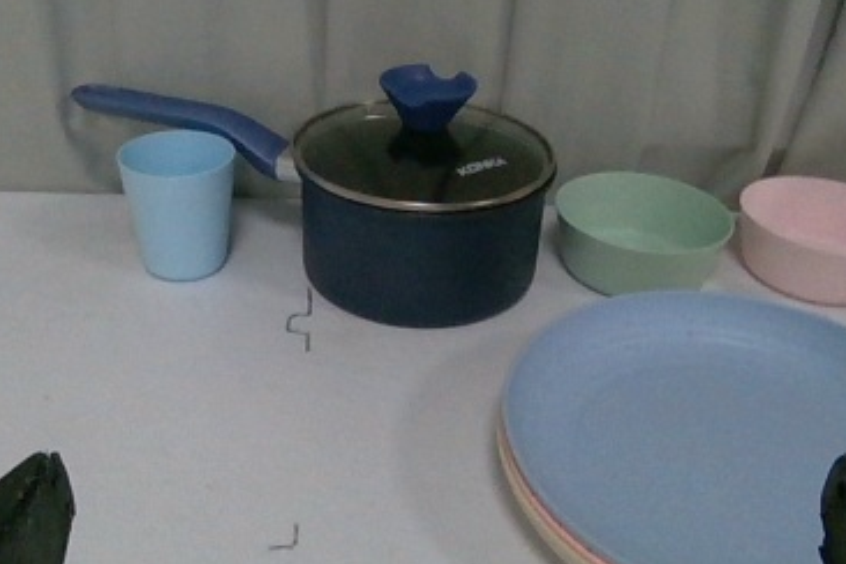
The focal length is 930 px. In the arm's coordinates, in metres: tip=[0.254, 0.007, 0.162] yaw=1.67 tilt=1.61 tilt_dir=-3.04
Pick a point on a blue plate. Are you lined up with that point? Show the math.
Blue plate: at (754, 444)
Spot straight below the gripper: below the picture
Offset right in the picture ≈ 0.215 m
Offset up in the picture ≈ 0.299 m
Picture right, in the arm's axes = (cos(yaw), sin(yaw)) = (cos(1.67), sin(1.67)) = (-0.099, 0.995)
Picture up, in the arm's axes = (-sin(yaw), cos(yaw)) = (-0.995, -0.099)
Move = offset right × picture right + offset up × picture up = 0.215 × (-0.099, 0.995) + 0.299 × (-0.995, -0.099) = (-0.319, 0.184) m
Target = tip + move = (0.254, 0.007) + (-0.319, 0.184) = (-0.065, 0.191) m
Length of the move = √((-0.319)² + 0.184²) = 0.368 m
Lined up (within 0.02 m)? 0.368 ≥ 0.02, so no
